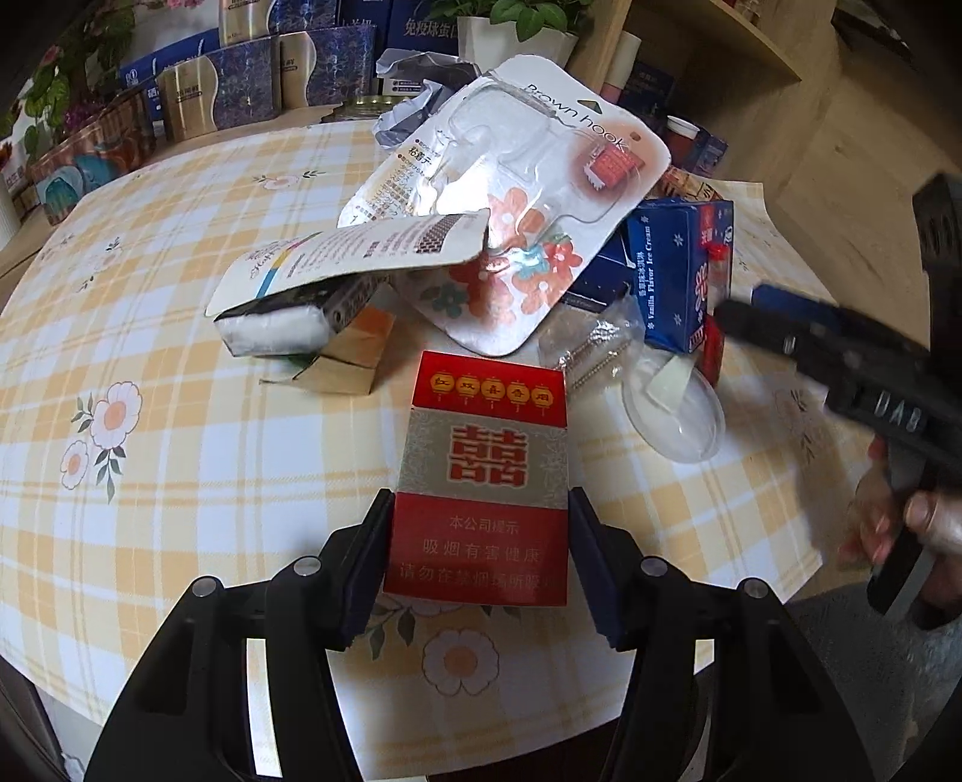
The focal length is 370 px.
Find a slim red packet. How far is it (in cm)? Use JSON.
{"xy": [479, 530], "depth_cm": 10.5}
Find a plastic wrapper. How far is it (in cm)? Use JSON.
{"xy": [593, 349], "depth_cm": 15.6}
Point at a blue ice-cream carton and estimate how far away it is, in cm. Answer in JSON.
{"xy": [669, 231], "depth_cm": 15.0}
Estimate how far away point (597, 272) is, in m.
0.17
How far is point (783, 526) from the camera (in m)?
0.15
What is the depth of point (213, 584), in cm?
6.1
